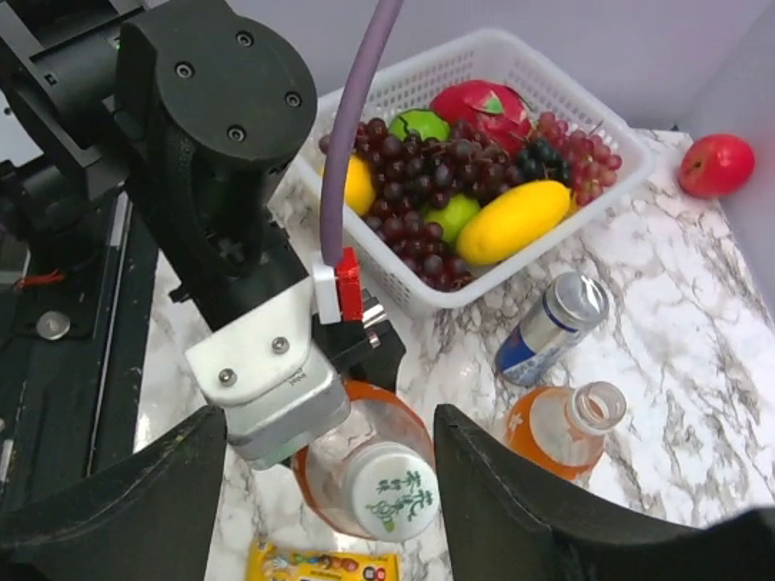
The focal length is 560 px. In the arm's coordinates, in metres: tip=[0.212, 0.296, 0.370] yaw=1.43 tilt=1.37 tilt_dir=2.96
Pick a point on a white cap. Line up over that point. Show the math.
White cap: pixel (390, 493)
Spot straight below the gripper: (274, 570)
Error right in the picture ≈ 0.025 m
Error up in the picture ≈ -0.011 m (measured in the arm's xy plane; from this camera angle, the point appears above the landing spot)
Picture right, in the arm's axes = (cos(yaw), sin(yaw)) = (cos(1.43), sin(1.43)) = (0.140, 0.990)
Picture up, in the arm's axes = (-sin(yaw), cos(yaw)) = (-0.990, 0.140)
Move = error right × picture right + error up × picture up = 0.025 × (0.140, 0.990) + (-0.011) × (-0.990, 0.140) = (0.014, 0.023) m
Goal = tip + move = (0.212, 0.296) + (0.014, 0.023) = (0.226, 0.319) m
Length of the move = √(0.014² + 0.023²) = 0.027 m
Already lined up (within 0.02 m)? 0.027 ≥ 0.02, so no
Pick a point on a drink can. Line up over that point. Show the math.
Drink can: pixel (573, 306)
Spot straight below the gripper: (274, 570)
Error right in the picture ≈ 0.226 m
Error up in the picture ≈ 0.189 m
Picture right, in the arm's axes = (cos(yaw), sin(yaw)) = (cos(1.43), sin(1.43)) = (0.140, 0.990)
Picture up, in the arm's axes = (-sin(yaw), cos(yaw)) = (-0.990, 0.140)
Move = error right × picture right + error up × picture up = 0.226 × (0.140, 0.990) + 0.189 × (-0.990, 0.140) = (-0.155, 0.250) m
Goal = tip + move = (0.212, 0.296) + (-0.155, 0.250) = (0.057, 0.546) m
Length of the move = √((-0.155)² + 0.250²) = 0.294 m
Already lined up (within 0.02 m)? 0.294 ≥ 0.02, so no
